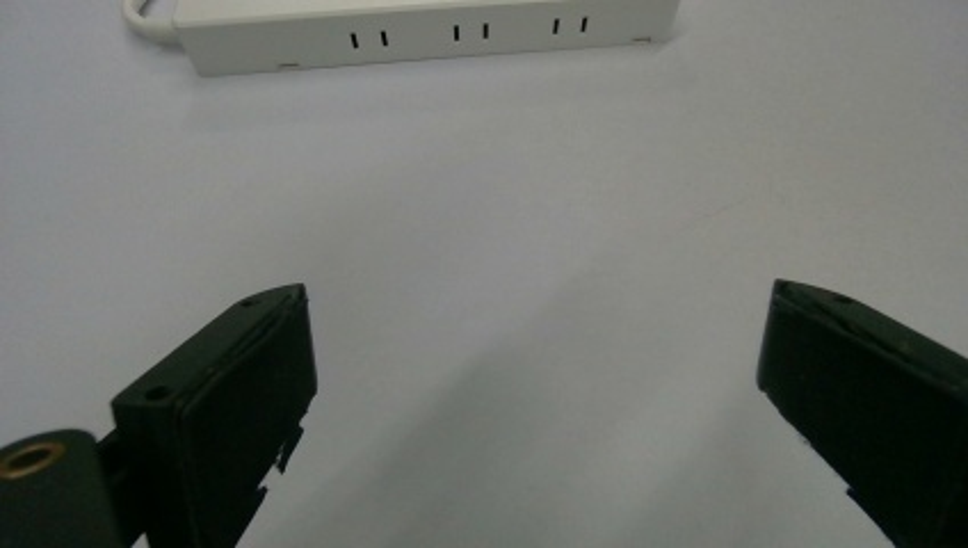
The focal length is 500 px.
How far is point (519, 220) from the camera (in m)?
0.181
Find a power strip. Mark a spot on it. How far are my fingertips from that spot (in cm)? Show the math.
Where the fingertips would meet: pixel (526, 307), depth ≈ 11.4 cm
Power strip: pixel (423, 33), depth ≈ 21.2 cm
Ahead = object depth - fingertip depth = 21.2 - 11.4 = 9.8 cm
Right of the fingertips ≈ -3.6 cm
Down from the fingertips ≈ -11.1 cm
Distance = √(ahead² + right² + down²) = √(9.8² + (-3.6)² + (-11.1)²) = 15.2 cm
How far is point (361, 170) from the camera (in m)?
0.192
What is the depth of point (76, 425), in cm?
14.5
